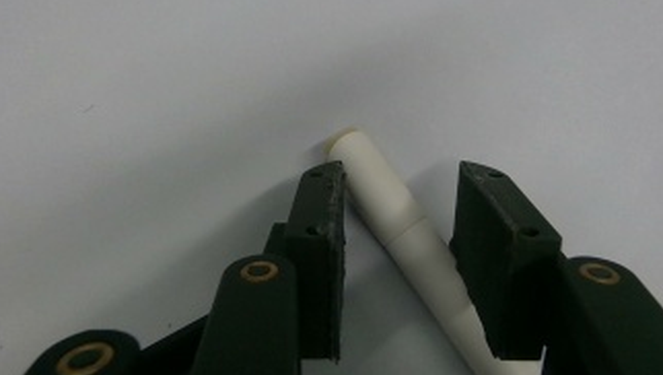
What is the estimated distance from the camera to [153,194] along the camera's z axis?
0.116m

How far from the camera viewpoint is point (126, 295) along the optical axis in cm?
11.0

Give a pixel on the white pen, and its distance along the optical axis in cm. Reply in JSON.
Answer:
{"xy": [410, 235], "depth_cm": 9.1}

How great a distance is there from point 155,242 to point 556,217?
10.4 cm

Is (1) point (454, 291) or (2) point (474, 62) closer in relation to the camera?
(1) point (454, 291)

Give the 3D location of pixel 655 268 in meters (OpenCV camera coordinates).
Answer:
(0.087, 0.022, 0.114)

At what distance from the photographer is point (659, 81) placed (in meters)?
0.127

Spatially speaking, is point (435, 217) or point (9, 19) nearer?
point (435, 217)

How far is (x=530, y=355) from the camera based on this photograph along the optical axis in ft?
0.234

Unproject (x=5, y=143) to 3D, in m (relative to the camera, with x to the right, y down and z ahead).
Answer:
(-0.083, -0.011, 0.118)

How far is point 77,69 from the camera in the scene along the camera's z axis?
12.3 cm

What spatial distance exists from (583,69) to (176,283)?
5.06 inches

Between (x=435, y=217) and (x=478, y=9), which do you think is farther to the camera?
(x=478, y=9)

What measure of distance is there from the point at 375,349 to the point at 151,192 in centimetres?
6.8

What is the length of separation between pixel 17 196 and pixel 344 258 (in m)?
0.082

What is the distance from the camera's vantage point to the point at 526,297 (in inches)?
2.73

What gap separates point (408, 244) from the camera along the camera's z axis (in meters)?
0.091

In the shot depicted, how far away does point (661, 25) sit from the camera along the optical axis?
132 millimetres
